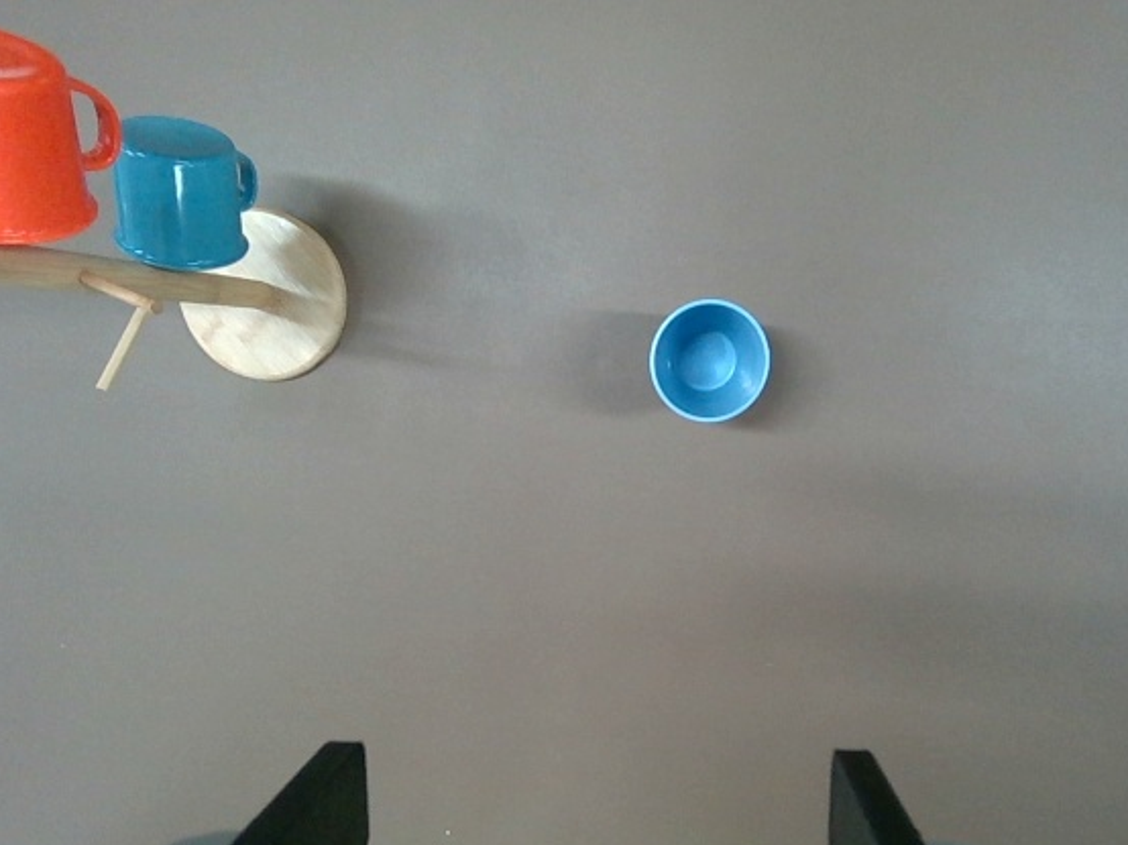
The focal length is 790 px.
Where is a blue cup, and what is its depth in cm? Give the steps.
Pixel: (184, 182)
Edge pixels: (185, 119), (185, 269)
Size in the image = 269 - 119 = 150 px
Physical size ~ 8.8 cm
Distance from the camera = focal length * physical size / size in the image = 790 * 8.8 / 150 = 46.3 cm
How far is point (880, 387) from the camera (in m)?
0.62
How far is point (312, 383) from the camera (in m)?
0.64
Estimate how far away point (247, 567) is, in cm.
66.8
